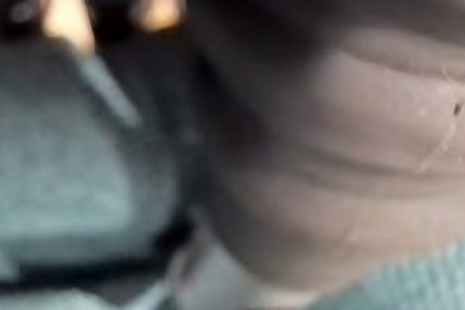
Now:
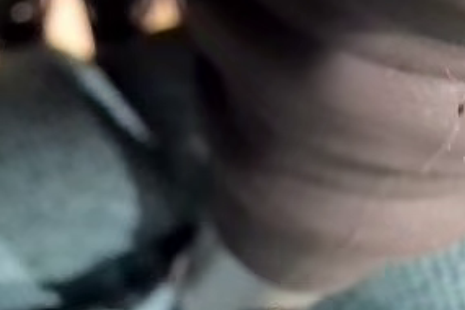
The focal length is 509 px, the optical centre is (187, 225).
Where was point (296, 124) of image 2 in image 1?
on the gripper
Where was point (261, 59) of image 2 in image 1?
on the gripper
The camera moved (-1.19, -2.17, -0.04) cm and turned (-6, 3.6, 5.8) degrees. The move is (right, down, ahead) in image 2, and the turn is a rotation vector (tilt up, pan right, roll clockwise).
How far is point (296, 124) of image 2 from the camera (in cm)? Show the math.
In image 1: it moves with the camera, so can't triangulate
Depth ~ 6.7 cm
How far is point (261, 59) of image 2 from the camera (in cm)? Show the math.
In image 1: it moves with the camera, so can't triangulate
Depth ~ 6.7 cm
